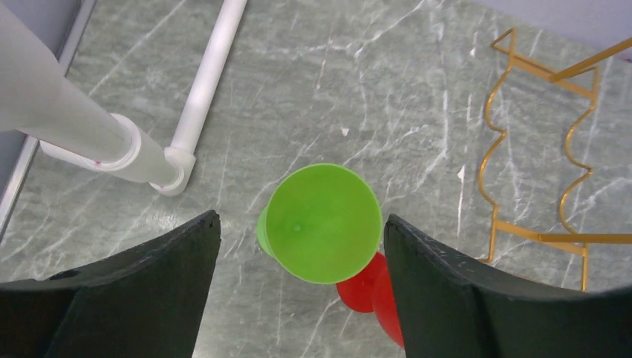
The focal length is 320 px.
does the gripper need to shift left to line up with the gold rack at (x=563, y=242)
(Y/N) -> N
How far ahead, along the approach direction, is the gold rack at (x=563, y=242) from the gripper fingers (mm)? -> 104
